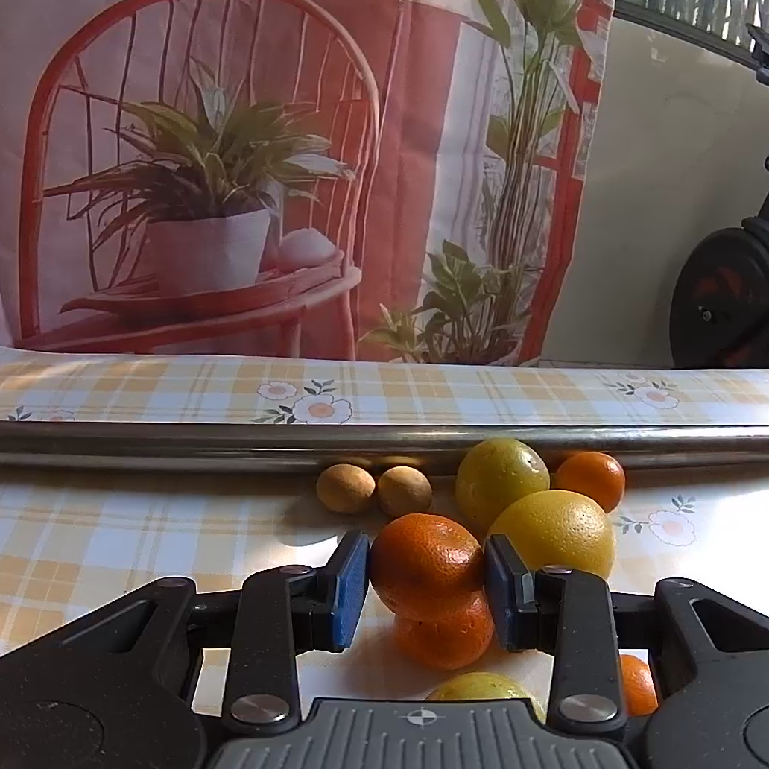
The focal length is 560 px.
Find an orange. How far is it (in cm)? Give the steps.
Position in the image: (423, 562)
Edge pixels: (421, 620), (430, 514)
Size in the image = √((430 - 421)² + (620 - 514)²) = 106 px
Actual size ≈ 2.8 cm
Distance from the camera = focal length × actual size / size in the image = 560 × 2.8 / 106 = 14.8 cm
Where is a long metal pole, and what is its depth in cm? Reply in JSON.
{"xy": [208, 448], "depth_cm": 27.4}
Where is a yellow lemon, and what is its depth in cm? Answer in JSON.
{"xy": [551, 525], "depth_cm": 21.6}
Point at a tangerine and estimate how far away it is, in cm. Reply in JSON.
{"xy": [448, 643], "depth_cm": 19.5}
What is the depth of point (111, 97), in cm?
38.4
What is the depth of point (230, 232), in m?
0.542
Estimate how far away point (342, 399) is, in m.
0.375
